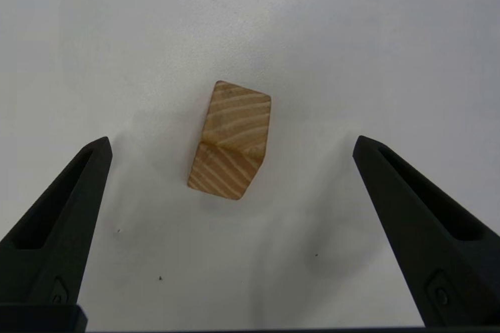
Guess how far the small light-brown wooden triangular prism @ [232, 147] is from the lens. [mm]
118 millimeters
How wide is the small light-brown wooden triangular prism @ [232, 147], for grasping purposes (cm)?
2.4 centimeters
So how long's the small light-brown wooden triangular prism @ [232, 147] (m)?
0.047 meters
